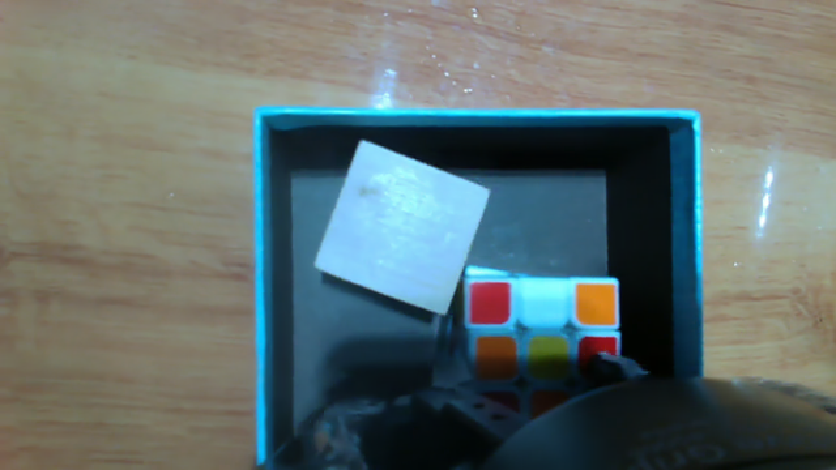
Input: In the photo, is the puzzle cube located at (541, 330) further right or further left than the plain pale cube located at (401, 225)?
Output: right
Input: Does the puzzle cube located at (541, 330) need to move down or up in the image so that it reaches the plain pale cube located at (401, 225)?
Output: up
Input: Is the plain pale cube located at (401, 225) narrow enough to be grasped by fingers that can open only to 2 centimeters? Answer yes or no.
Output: no
